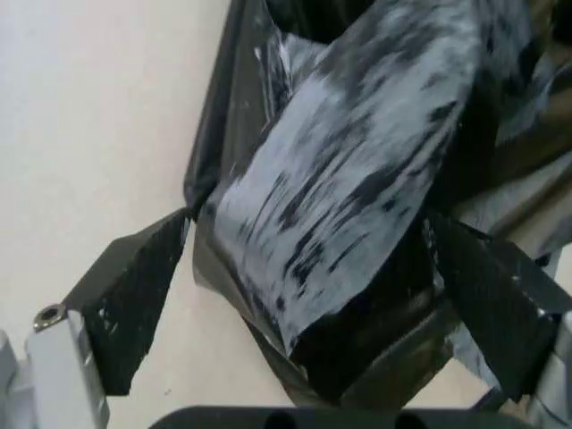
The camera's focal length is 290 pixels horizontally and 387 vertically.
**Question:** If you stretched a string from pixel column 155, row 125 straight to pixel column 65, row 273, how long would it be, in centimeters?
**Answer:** 12.4 centimeters

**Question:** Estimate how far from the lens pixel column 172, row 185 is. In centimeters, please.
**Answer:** 25.9 centimeters

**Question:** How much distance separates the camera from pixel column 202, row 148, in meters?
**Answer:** 0.247 meters

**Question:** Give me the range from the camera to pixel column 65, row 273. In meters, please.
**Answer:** 0.246 meters

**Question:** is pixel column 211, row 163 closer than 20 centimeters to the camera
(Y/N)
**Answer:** N

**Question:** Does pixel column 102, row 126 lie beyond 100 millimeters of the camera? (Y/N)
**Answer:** Y

